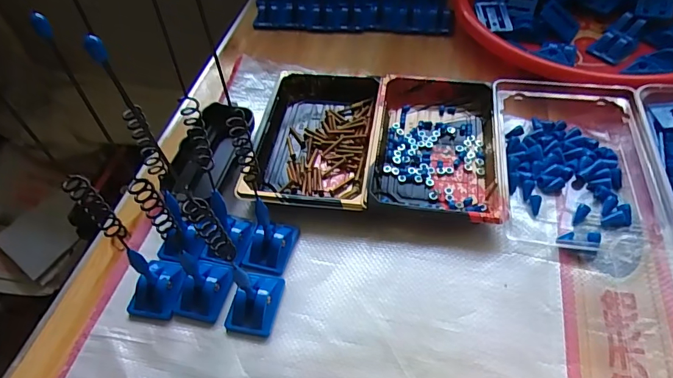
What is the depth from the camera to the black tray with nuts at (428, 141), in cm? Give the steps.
Edge pixels: (437, 79), (437, 210)
Real span parallel to the image plane ≈ 11.5 cm
Apparent span = 210 - 79 = 131 px
Focal length ≈ 450 px
Depth = focal length × real span / apparent span = 450 × 11.5 / 131 = 39.5 cm
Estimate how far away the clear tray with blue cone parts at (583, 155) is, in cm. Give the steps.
Edge pixels: (497, 171), (664, 171)
Real span parallel to the image plane ≈ 13.9 cm
Apparent span = 664 - 497 = 167 px
Depth = focal length × real span / apparent span = 450 × 13.9 / 167 = 37.5 cm
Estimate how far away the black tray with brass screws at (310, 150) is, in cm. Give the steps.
Edge pixels: (318, 73), (318, 207)
Real span parallel to the image plane ≈ 12.4 cm
Apparent span = 207 - 73 = 134 px
Depth = focal length × real span / apparent span = 450 × 12.4 / 134 = 41.6 cm
